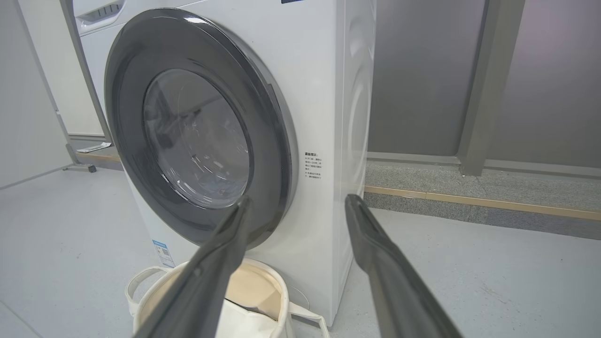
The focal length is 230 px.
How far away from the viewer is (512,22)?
36.06 inches

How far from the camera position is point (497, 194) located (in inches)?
36.82

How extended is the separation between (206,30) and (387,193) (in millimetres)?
915

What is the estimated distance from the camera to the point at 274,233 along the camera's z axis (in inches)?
19.81

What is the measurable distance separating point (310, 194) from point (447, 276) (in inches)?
24.88

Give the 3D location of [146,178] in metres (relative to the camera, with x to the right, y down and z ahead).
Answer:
(-0.376, 0.026, 0.569)

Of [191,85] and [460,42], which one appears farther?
[460,42]

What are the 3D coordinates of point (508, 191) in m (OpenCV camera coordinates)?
(0.877, 0.101, 0.945)

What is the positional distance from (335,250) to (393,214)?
0.645m

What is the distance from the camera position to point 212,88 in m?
0.429

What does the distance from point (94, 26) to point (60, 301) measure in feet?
2.694

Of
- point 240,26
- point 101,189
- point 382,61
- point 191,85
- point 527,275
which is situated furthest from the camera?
point 101,189

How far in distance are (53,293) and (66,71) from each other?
139.0cm

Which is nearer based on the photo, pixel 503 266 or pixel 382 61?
pixel 503 266

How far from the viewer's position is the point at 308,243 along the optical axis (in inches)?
18.73

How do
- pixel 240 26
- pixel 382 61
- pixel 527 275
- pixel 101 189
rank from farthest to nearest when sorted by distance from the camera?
pixel 101 189
pixel 382 61
pixel 527 275
pixel 240 26

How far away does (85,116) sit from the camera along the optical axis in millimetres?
1505

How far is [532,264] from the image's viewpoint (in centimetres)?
75.5

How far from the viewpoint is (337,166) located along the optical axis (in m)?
0.418

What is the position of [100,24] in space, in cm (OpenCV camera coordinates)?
(-42.4, -30.8, 47.7)

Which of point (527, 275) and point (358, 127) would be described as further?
point (527, 275)

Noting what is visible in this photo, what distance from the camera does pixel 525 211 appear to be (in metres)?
0.885

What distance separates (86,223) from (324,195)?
1.330 meters
